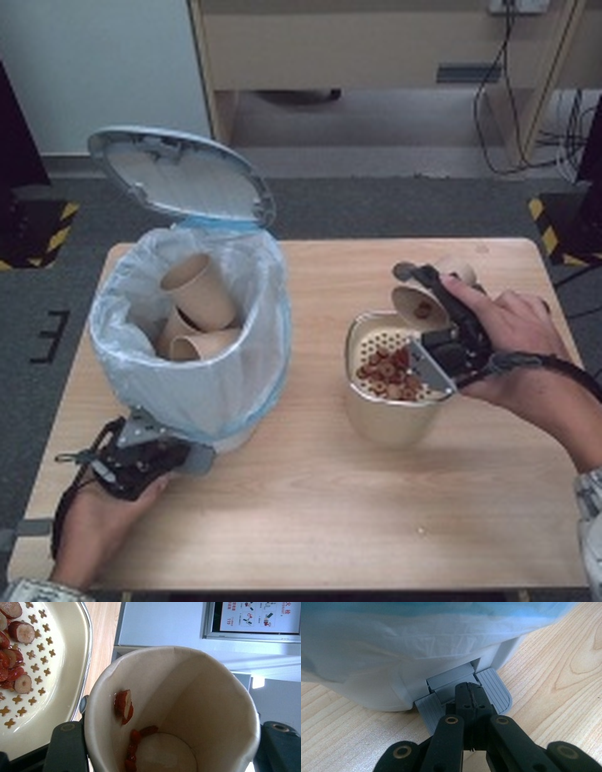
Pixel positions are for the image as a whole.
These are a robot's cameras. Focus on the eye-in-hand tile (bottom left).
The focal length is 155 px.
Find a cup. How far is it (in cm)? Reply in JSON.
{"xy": [199, 694], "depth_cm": 10.4}
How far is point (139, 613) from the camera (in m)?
1.547
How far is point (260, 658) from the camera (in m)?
1.390
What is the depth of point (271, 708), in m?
1.852
